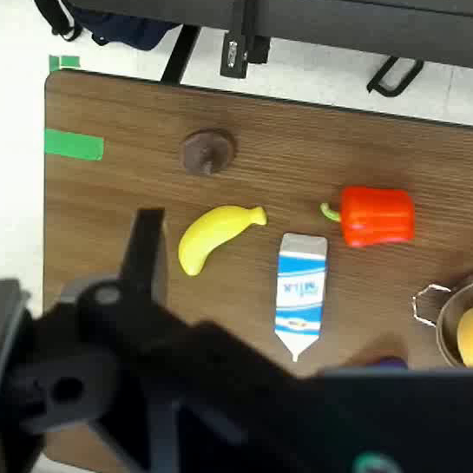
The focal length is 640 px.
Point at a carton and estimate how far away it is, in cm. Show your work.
Pixel: (299, 292)
Edges: (297, 359), (303, 235)
Size in the image = sqrt((303 - 297)^2 + (359 - 235)^2) = 124 px
True size ≈ 11.3 cm
Distance = focal length * true size / size in the image = 640 * 11.3 / 124 = 58.3 cm
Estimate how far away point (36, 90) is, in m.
1.402
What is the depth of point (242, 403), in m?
0.082
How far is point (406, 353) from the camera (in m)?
0.588
